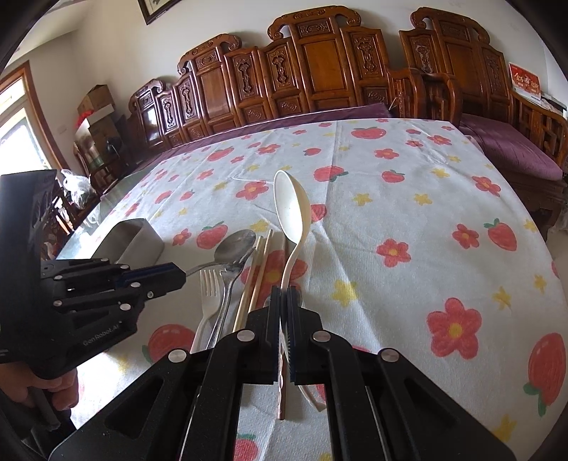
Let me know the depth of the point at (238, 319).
189 millimeters
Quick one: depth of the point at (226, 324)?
191 millimeters
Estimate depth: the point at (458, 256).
167 millimeters
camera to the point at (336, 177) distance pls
314 millimeters
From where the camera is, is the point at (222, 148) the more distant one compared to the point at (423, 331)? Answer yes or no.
Yes
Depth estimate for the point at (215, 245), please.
277 millimeters
